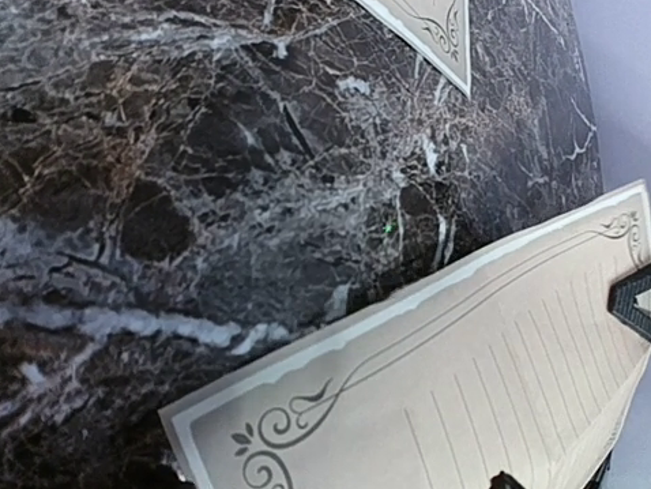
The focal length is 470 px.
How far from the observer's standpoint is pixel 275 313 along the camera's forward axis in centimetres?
11.6

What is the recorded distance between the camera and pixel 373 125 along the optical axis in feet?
0.49

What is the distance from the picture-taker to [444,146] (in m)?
0.18

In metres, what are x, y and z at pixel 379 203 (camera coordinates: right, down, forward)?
(0.017, -0.013, 0.148)

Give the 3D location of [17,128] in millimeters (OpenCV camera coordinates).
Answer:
(-57, -22, 72)

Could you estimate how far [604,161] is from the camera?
1.654 feet

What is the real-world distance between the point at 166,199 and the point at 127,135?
1.6cm

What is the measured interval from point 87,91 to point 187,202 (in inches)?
1.27

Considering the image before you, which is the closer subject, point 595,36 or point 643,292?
point 643,292

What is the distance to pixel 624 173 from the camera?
0.49m

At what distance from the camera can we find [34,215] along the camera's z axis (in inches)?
2.94

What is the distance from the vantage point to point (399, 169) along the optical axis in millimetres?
158

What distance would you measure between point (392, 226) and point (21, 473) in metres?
0.13

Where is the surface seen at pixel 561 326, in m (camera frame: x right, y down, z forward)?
(0.106, 0.036, 0.190)

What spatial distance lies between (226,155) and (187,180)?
13 mm

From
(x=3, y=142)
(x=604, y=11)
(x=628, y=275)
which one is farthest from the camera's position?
(x=604, y=11)

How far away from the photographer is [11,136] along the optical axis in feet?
0.23

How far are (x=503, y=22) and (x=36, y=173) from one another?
0.877 ft

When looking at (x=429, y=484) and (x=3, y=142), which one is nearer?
(x=3, y=142)

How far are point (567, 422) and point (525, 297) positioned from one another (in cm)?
6.4

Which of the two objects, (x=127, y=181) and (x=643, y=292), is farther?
(x=643, y=292)

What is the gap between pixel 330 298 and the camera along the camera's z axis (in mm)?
130

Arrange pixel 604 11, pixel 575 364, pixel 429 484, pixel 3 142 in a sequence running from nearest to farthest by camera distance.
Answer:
pixel 3 142, pixel 429 484, pixel 575 364, pixel 604 11
